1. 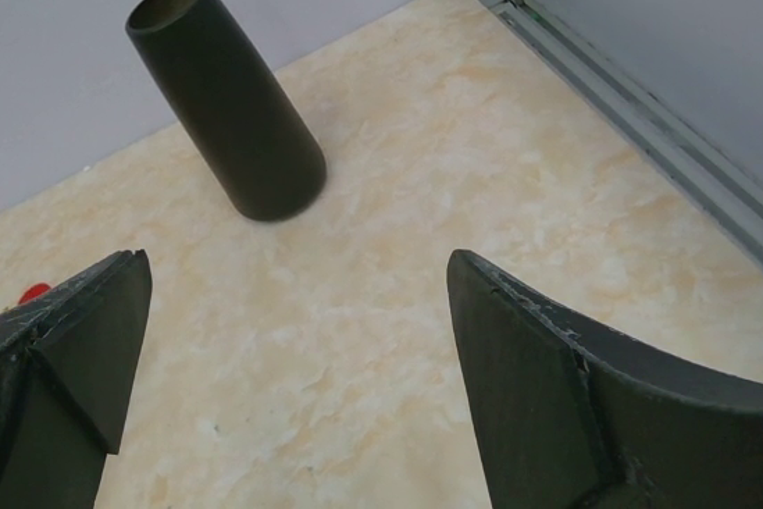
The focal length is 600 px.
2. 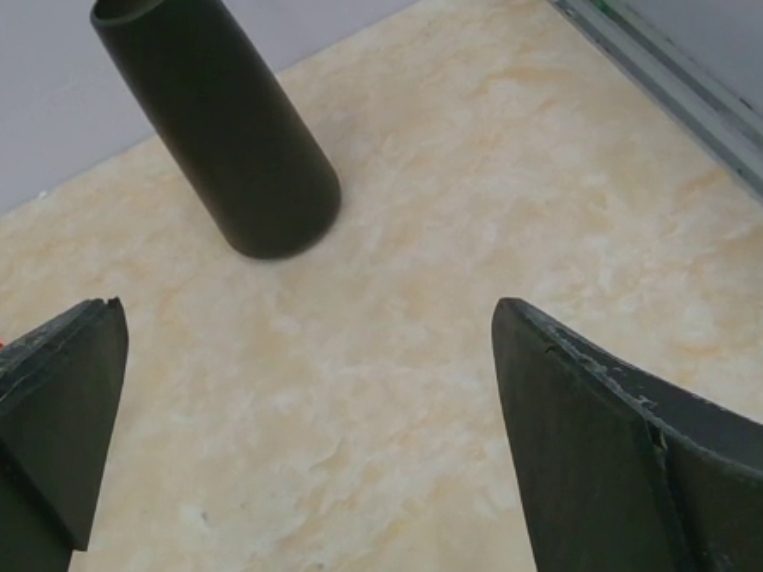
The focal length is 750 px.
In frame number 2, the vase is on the left.
